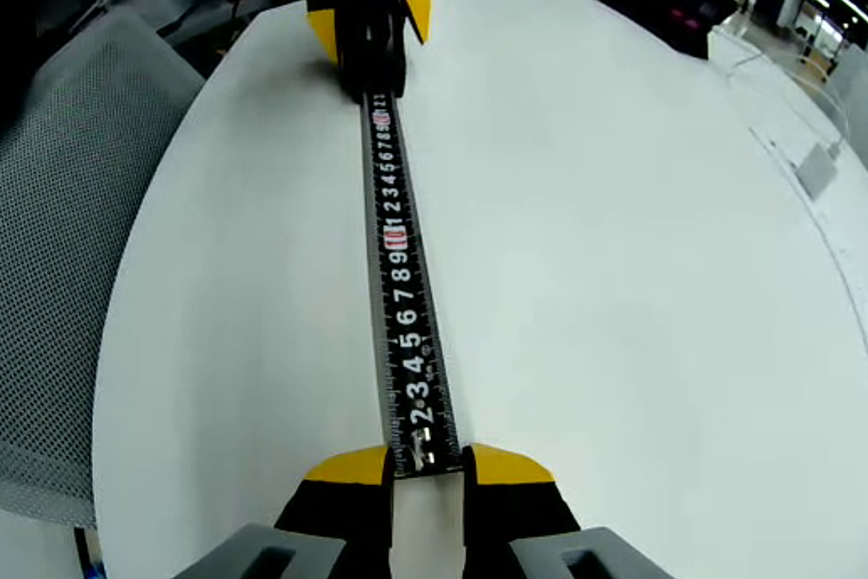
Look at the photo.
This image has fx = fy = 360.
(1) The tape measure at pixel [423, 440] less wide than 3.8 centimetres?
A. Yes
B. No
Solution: A. Yes
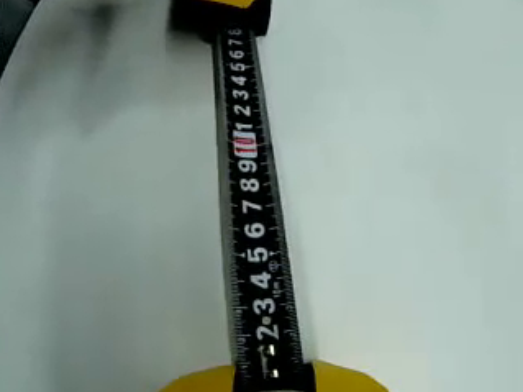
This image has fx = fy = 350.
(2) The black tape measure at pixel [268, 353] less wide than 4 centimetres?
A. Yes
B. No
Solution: A. Yes
